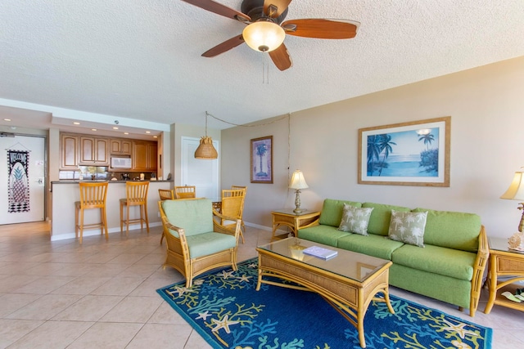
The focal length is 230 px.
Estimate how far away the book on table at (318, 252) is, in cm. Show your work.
Edges: (305, 248), (335, 256)
Physical span ≈ 29.8 cm
Apparent span = √((335 − 305)² + (256 − 248)²) = 31 px
Depth = focal length × physical span ÷ apparent span = 230 × 29.8 ÷ 31 = 221.1 cm
